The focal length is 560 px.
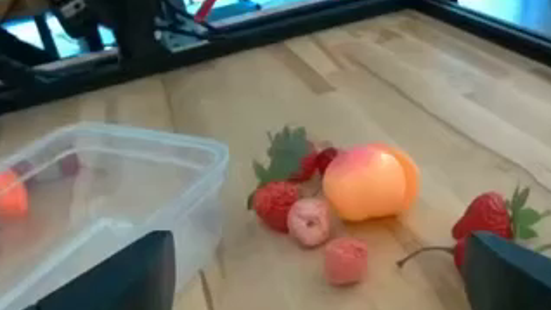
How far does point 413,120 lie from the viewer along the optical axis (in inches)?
19.32

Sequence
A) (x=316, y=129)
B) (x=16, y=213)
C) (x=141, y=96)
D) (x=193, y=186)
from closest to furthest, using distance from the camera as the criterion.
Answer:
(x=193, y=186), (x=16, y=213), (x=316, y=129), (x=141, y=96)

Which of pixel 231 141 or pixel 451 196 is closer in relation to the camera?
pixel 451 196

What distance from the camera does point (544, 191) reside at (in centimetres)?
36.6

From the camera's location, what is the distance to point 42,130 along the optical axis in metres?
0.63

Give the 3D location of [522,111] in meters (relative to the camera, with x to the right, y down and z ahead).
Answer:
(0.206, -0.036, 0.465)

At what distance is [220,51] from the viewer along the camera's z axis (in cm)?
74.5

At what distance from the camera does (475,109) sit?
19.08 inches

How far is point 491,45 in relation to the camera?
61.5 cm

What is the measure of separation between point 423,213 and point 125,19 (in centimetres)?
35.5

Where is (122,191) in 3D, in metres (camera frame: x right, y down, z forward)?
(-0.117, 0.028, 0.430)

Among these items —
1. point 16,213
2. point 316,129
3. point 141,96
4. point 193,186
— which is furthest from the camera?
point 141,96

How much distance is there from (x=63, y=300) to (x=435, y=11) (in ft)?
2.40

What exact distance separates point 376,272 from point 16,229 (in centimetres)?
26.0

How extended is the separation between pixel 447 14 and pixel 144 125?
0.40m

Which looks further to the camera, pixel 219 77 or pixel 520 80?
pixel 219 77

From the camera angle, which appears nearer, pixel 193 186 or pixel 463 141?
pixel 193 186

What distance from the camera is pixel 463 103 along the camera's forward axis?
1.649 feet

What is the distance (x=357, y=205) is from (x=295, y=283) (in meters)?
0.07

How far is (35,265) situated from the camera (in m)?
0.40

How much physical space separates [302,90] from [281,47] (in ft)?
0.53

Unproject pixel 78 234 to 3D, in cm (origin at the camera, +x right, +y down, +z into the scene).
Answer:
(-15.0, 6.1, 42.7)

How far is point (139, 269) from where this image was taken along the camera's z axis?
0.09m
